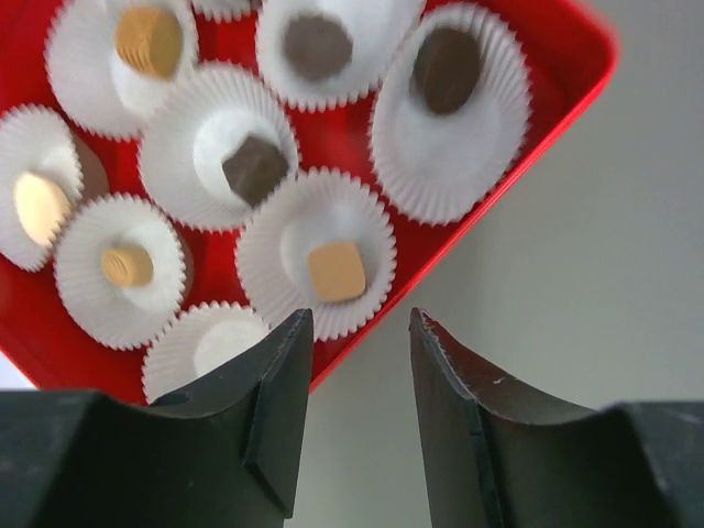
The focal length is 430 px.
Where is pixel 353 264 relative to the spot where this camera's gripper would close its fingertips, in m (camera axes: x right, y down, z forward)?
(-0.003, -0.019, 0.049)

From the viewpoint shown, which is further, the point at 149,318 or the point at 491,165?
the point at 149,318

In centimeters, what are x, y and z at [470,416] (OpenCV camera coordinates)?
(1.7, 2.3, 6.6)

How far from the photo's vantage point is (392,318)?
0.218m

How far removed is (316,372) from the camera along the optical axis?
0.194m

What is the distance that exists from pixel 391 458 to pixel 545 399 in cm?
17.4

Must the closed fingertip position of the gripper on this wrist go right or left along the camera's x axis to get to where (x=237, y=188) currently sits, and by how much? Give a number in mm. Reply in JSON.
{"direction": "left", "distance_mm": 55}

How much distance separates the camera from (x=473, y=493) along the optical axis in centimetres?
6.4

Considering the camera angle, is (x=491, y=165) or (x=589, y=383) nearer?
(x=491, y=165)

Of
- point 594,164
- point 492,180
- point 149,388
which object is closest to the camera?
point 492,180

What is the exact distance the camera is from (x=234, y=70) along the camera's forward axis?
0.187 metres

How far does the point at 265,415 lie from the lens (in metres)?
0.079

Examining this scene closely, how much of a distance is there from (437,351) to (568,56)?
0.126m

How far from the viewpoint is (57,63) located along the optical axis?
0.196 metres

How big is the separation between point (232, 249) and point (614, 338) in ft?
0.626

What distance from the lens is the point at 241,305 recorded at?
0.227 metres

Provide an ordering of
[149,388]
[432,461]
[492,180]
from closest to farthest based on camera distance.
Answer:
1. [432,461]
2. [492,180]
3. [149,388]

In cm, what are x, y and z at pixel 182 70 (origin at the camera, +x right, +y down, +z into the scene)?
(-8.1, -9.0, 19.7)

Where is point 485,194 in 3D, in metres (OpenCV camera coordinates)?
(0.051, -0.028, 0.170)

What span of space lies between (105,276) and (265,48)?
0.465 ft

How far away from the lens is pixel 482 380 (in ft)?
0.281

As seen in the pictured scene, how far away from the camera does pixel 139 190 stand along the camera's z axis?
8.90 inches

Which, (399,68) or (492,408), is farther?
(399,68)

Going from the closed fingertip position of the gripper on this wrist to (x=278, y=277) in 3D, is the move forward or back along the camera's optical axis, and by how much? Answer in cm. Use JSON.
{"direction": "forward", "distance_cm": 5.1}

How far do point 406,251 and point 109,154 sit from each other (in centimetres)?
16.5

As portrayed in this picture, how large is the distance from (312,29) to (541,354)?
181 mm

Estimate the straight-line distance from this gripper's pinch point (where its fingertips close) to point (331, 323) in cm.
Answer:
5.1
